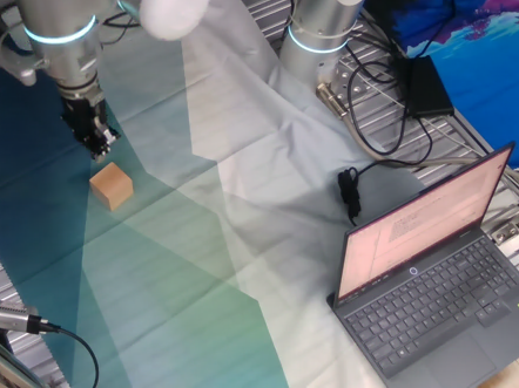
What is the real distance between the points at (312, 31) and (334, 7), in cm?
7.1
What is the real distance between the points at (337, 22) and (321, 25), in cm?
3.0
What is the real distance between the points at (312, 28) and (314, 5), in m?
0.05
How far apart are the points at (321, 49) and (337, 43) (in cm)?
3.4
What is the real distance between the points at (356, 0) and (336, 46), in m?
0.12
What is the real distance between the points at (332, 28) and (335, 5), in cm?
6.1
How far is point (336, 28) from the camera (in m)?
1.03
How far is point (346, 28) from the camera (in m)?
1.04
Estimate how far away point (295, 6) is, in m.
1.05
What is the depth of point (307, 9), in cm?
101.4
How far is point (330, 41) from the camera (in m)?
1.06
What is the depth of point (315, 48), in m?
1.07
